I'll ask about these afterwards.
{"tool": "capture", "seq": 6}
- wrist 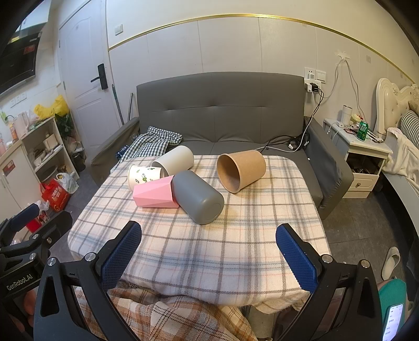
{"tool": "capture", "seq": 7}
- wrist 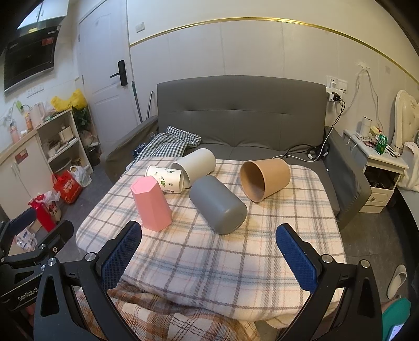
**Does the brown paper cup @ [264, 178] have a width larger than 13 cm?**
No

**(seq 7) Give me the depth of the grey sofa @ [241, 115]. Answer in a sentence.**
The range from the camera to the grey sofa @ [241, 115] is 92.3 cm.

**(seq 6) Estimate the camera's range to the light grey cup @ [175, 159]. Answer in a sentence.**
The range from the camera to the light grey cup @ [175, 159] is 39.3 cm.

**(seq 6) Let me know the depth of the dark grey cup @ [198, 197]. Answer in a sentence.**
By my estimate, the dark grey cup @ [198, 197] is 27.7 cm from the camera.

